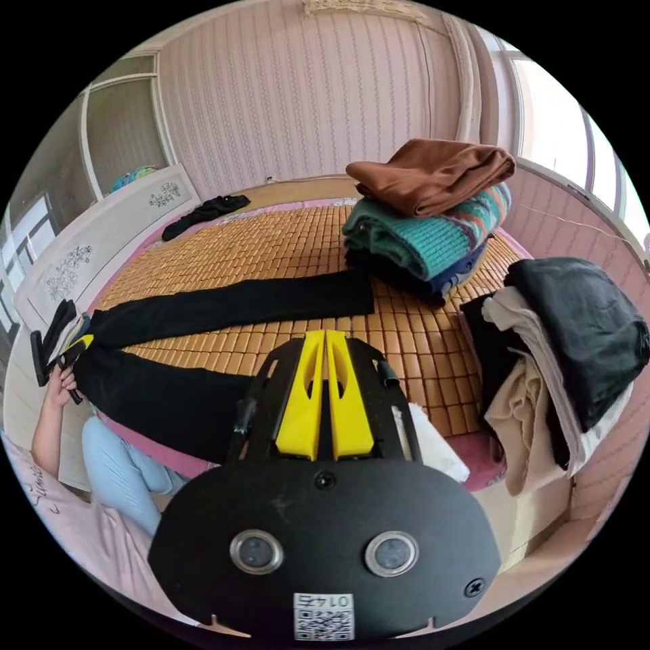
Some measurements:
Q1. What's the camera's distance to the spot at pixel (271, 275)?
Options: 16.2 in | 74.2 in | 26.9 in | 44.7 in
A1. 16.2 in

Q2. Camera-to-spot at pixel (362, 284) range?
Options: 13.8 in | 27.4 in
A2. 13.8 in

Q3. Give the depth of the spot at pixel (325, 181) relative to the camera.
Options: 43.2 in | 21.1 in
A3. 43.2 in

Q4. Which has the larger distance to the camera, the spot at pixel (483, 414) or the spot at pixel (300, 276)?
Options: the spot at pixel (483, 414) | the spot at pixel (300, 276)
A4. the spot at pixel (300, 276)

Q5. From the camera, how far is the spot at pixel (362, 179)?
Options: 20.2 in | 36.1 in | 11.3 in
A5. 11.3 in

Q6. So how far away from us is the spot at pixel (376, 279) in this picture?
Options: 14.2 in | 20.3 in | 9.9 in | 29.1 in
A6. 14.2 in

